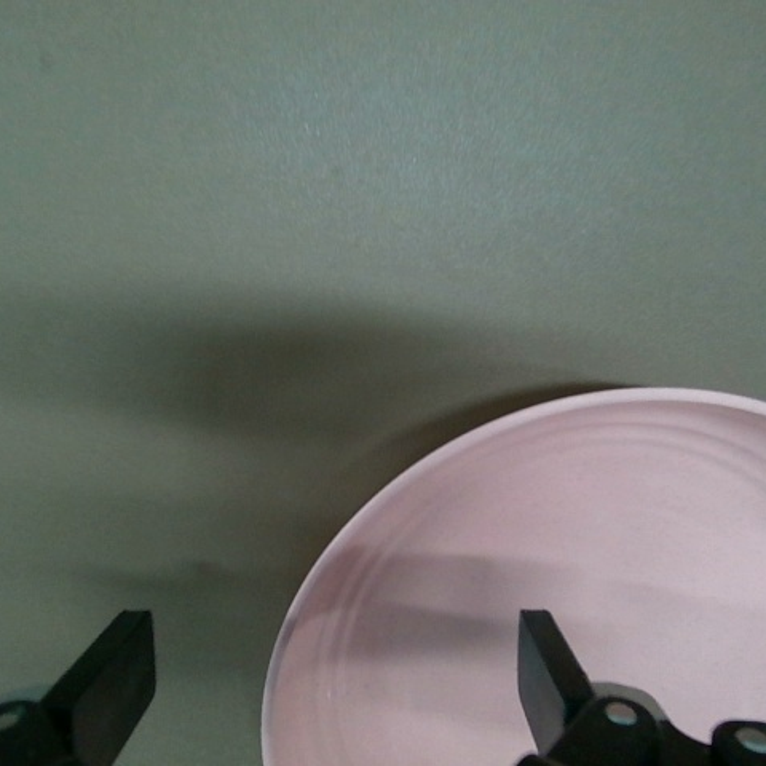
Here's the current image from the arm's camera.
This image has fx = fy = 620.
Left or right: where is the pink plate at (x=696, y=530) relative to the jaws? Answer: right
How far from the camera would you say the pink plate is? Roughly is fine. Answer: 174mm
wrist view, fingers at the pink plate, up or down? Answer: up
